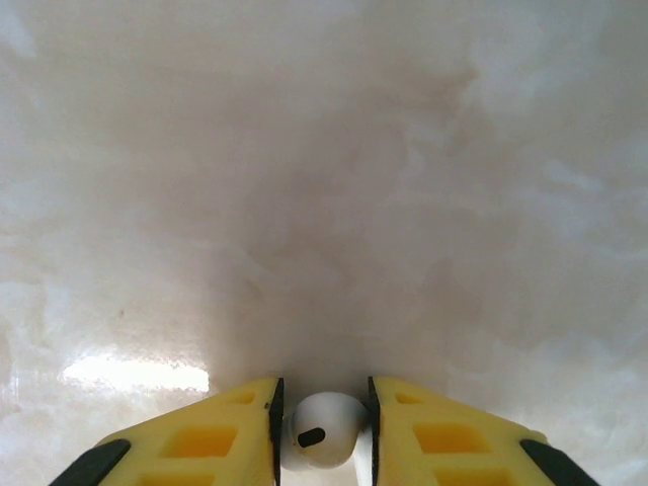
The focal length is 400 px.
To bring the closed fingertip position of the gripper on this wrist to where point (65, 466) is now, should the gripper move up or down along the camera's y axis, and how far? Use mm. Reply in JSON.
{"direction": "down", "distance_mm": 20}

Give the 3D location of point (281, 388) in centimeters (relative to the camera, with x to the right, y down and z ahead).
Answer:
(-0.9, 3.0, 8.5)

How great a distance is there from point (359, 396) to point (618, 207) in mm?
70

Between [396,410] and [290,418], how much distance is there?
3.0 centimetres

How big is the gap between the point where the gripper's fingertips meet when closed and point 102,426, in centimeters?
5.6

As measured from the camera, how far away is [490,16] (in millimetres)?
75

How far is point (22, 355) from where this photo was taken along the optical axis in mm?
92

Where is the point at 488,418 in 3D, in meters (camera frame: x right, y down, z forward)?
(0.029, 0.030, 0.069)

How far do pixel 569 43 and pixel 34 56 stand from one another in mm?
103

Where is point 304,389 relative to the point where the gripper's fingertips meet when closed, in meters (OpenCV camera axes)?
(-0.005, -0.002, 0.001)

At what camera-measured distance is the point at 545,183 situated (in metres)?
0.08

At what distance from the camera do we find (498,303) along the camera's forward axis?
0.09 m

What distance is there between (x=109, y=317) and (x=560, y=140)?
0.342 ft

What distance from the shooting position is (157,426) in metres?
0.07

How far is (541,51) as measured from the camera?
2.99 inches

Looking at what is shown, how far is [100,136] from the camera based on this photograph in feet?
0.26

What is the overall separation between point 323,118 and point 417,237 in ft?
0.10

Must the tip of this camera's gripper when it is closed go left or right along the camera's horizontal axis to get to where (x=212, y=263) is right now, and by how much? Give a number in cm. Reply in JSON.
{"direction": "left", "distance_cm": 2.5}

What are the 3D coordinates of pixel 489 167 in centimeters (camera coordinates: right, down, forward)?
(3.4, -1.6, 8.2)

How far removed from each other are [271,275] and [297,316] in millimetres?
11

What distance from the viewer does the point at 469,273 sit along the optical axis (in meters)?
0.09

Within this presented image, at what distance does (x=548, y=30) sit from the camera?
7.5 centimetres
